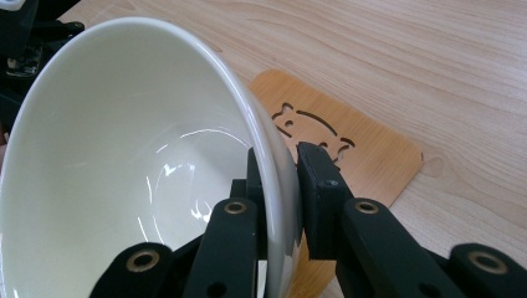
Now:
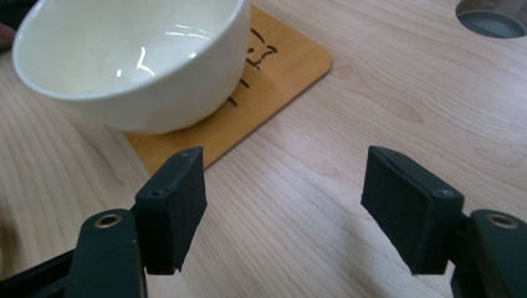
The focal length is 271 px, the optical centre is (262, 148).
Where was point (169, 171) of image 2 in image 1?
on the gripper
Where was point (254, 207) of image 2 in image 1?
out of view
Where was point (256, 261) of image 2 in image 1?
out of view
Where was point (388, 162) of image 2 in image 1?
on the gripper
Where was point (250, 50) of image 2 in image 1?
[323, 144]
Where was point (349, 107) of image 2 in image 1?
[454, 214]
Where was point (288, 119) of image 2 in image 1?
hidden
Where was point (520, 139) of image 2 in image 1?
out of view
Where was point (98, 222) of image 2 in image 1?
on the gripper
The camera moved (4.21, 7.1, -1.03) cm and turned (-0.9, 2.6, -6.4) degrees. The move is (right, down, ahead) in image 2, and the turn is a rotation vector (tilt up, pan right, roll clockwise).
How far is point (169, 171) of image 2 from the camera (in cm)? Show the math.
In image 1: it moves with the camera, so can't triangulate
Depth ≈ 8.0 cm
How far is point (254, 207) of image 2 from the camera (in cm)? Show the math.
In image 1: out of view, so can't triangulate
Depth ≈ 14.6 cm
